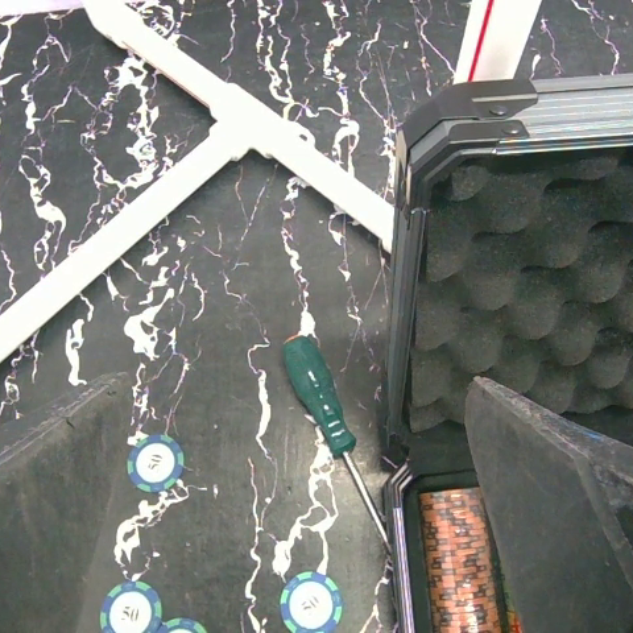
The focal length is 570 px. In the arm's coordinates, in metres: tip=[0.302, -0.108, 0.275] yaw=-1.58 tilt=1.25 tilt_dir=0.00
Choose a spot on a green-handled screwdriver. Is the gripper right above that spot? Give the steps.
Green-handled screwdriver: at (309, 372)
Spot straight below the gripper: (314, 485)
Error right in the image ≈ -0.003 m
Error up in the image ≈ 0.074 m
Image right, in the arm's axes = (cos(yaw), sin(yaw)) = (cos(-1.58), sin(-1.58)) = (-0.009, -1.000)
Image up, in the arm's axes = (-sin(yaw), cos(yaw)) = (1.000, -0.009)
Move = error right · image right + error up · image up = -0.003 · (-0.009, -1.000) + 0.074 · (1.000, -0.009) = (0.074, 0.002) m
Target = tip + move = (0.302, -0.108) + (0.074, 0.002) = (0.376, -0.106) m
Distance to move = √(0.074² + 0.002²) = 0.074 m
Lined up (within 0.02 m)? 0.074 ≥ 0.02, so no
